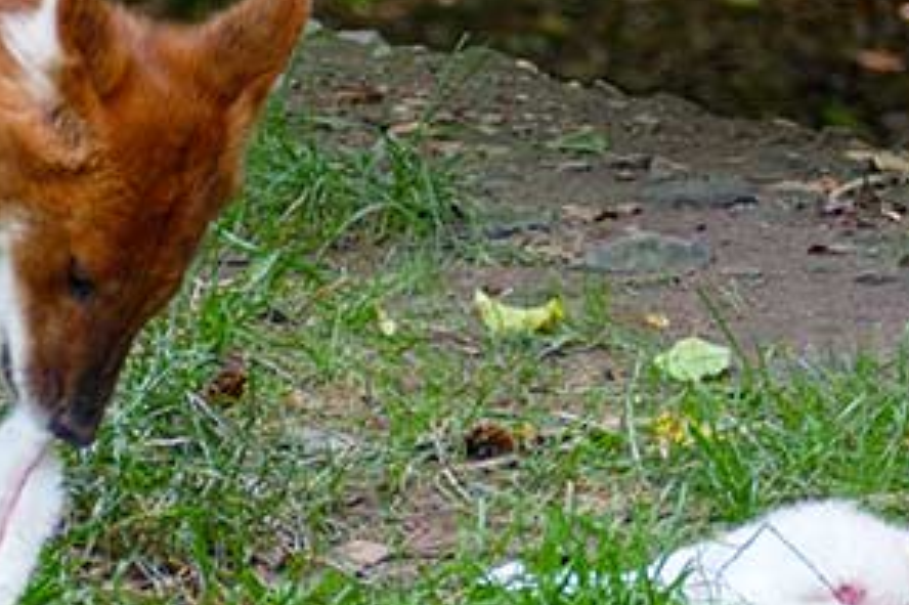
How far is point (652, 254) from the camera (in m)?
14.141
